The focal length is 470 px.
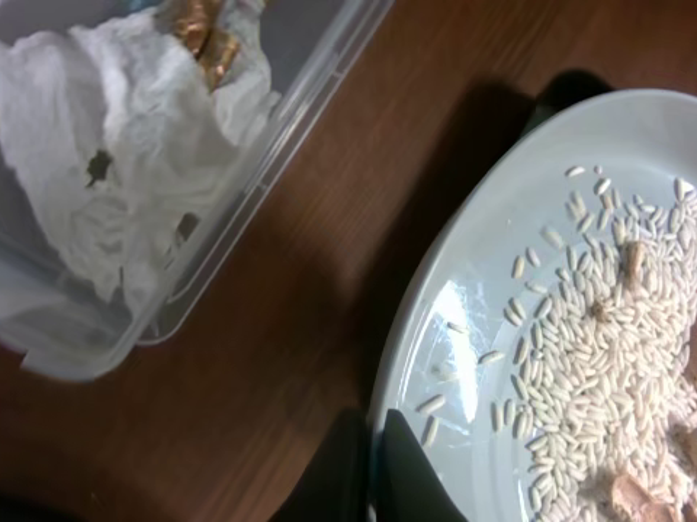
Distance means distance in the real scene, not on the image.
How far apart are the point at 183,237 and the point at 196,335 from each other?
6.0cm

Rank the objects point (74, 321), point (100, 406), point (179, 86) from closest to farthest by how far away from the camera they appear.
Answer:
point (74, 321) < point (179, 86) < point (100, 406)

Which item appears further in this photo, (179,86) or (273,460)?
(273,460)

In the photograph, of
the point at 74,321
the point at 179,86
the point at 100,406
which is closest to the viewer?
the point at 74,321

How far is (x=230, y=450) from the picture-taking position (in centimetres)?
29.0

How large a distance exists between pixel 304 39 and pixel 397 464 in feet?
0.928

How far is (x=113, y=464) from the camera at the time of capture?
0.281 meters

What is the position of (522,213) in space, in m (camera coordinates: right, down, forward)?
(0.041, -0.011, 0.109)

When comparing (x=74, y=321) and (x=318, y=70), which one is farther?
(x=318, y=70)

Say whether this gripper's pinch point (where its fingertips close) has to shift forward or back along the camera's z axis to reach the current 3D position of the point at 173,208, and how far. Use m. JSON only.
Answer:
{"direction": "forward", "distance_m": 0.153}

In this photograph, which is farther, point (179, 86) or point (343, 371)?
point (343, 371)

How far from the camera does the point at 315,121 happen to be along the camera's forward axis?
11.80 inches

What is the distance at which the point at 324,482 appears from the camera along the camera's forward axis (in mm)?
65

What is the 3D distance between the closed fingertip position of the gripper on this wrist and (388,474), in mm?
28

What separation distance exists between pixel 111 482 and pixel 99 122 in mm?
206

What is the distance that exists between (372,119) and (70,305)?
20.5 centimetres

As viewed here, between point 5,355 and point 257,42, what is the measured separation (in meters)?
0.233

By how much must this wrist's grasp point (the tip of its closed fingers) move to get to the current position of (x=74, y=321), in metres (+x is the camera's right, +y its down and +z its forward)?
(-0.131, -0.007, 0.128)

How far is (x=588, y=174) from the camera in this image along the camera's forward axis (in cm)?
11.4

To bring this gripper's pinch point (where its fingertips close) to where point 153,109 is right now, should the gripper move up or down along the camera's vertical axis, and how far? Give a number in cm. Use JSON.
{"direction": "up", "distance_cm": 11.2}

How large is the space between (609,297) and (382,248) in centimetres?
19.2

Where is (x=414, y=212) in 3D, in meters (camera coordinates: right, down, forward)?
(0.044, -0.032, 0.310)

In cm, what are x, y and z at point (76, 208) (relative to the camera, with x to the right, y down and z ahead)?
(-15.0, -2.9, 26.5)

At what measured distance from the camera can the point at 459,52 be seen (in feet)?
1.037

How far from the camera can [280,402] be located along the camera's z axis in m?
0.295

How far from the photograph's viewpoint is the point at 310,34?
11.59 inches

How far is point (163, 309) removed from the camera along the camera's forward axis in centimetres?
28.0
